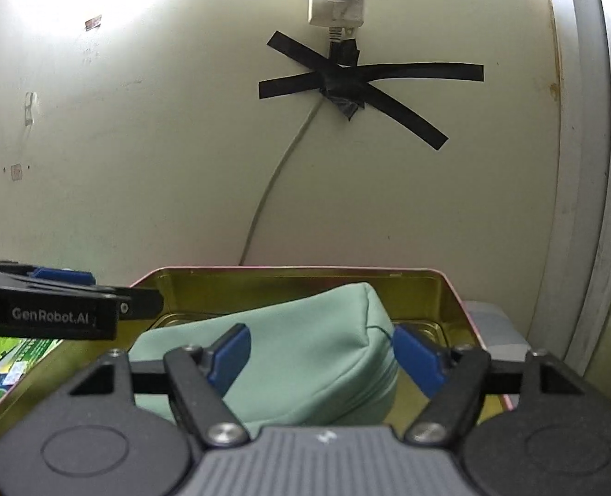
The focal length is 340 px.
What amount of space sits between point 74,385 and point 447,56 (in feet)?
1.265

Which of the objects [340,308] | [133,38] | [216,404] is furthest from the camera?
[133,38]

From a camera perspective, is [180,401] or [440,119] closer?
[180,401]

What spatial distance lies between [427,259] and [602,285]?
22.3 centimetres

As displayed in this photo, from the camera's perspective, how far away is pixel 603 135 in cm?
25.4

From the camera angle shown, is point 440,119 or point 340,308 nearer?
point 340,308

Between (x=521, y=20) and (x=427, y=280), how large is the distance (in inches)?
12.42

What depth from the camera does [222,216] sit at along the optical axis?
0.381m

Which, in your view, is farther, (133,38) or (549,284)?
(549,284)

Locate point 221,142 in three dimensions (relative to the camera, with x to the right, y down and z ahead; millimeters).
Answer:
(-91, -113, 353)

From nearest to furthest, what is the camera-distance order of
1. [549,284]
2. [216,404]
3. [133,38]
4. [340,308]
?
[216,404] → [340,308] → [133,38] → [549,284]

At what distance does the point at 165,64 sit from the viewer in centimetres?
32.7

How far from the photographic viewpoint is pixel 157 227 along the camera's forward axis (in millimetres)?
394

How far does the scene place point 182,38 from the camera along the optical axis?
31.5cm

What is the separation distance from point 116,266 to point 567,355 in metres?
0.618

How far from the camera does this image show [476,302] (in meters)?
0.377

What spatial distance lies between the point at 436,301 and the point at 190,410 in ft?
0.964

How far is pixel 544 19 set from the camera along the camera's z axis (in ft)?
0.847

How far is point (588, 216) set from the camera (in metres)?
0.291

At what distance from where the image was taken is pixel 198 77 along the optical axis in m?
0.330

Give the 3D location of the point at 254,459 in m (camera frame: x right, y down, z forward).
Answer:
(-0.009, 0.035, 0.050)

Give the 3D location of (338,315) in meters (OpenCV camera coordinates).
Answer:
(0.018, 0.038, 0.192)

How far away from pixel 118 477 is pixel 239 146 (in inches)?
13.64
